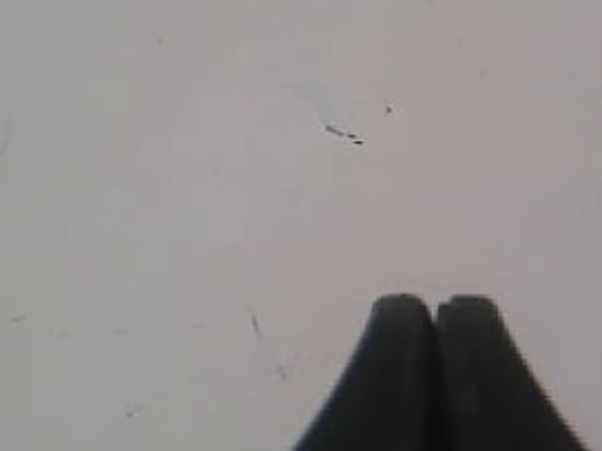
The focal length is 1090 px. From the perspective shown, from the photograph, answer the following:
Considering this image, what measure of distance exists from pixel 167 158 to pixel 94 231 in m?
0.03

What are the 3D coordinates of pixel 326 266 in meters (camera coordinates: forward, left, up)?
(0.281, -0.007, -0.010)

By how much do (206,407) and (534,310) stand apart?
80 mm

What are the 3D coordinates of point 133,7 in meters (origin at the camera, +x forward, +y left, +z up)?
(0.364, 0.056, 0.072)

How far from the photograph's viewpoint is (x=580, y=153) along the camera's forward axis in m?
0.30

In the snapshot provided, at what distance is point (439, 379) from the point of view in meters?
0.10

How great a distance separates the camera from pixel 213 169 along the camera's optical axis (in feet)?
1.01

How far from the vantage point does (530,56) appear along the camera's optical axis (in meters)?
0.33

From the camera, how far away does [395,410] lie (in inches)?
3.70

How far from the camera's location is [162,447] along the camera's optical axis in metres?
0.25

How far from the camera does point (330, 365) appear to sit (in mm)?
261

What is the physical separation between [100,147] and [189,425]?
0.10m

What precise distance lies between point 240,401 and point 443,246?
0.06 meters

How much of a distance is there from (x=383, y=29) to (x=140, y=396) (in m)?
0.14

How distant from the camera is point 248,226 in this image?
0.29m

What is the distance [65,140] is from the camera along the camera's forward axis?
1.061 ft

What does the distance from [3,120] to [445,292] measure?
0.477 feet

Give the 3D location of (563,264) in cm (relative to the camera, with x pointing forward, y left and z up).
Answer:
(27.2, -6.6, -1.0)
